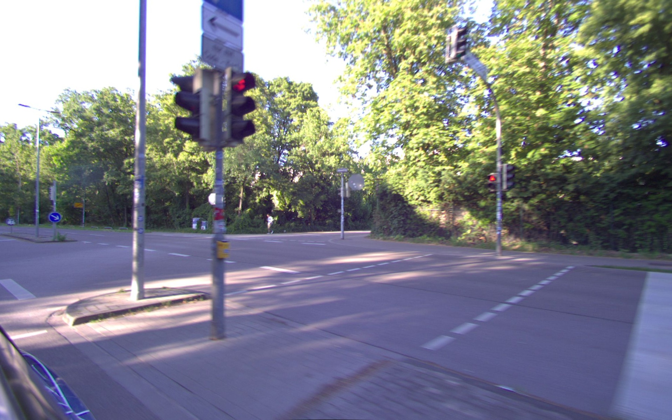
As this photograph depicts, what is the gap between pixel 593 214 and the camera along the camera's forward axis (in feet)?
41.9

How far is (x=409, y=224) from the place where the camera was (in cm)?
1810

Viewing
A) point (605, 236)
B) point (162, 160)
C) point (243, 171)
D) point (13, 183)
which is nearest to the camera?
point (605, 236)

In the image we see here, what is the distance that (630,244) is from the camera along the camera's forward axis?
12251mm

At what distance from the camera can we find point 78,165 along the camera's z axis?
138 ft

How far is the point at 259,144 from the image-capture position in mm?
30511

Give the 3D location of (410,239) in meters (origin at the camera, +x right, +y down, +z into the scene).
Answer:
(4.21, 1.60, 18.40)

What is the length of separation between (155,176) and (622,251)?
106ft

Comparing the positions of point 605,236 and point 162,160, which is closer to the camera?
point 605,236

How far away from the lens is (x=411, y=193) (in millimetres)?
17701

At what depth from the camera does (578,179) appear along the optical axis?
12.9 m

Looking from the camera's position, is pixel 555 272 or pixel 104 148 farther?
pixel 104 148

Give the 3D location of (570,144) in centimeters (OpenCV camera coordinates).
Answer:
(1101, -285, 1601)

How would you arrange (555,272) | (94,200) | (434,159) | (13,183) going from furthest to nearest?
(13,183) > (94,200) > (434,159) > (555,272)

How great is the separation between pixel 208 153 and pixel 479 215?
1402cm

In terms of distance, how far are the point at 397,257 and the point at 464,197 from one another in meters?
5.70

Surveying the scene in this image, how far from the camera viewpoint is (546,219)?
14729 millimetres

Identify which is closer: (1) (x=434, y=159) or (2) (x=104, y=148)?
(1) (x=434, y=159)

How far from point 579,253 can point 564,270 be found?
4433 mm

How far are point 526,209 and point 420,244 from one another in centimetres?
476

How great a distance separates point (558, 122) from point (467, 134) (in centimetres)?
550

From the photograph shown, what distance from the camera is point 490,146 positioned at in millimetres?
15111

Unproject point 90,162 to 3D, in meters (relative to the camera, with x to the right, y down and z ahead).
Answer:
(-29.80, -5.51, 43.30)
